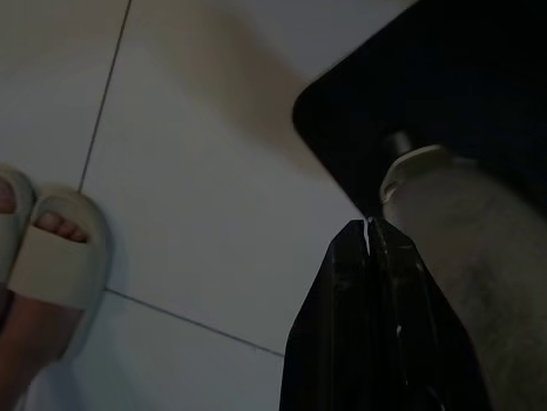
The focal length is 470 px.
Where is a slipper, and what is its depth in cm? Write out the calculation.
Location: (61, 271)
Edges: (18, 257), (103, 286)
Size in pixels = sqrt((103 - 18)**2 + (286 - 257)**2) = 90 px
True size ~ 9.8 cm
Distance from the camera = focal length * true size / size in pixels = 470 * 9.8 / 90 = 51.2 cm
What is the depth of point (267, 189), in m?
0.57
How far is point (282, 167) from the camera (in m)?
0.57
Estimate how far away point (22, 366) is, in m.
0.52
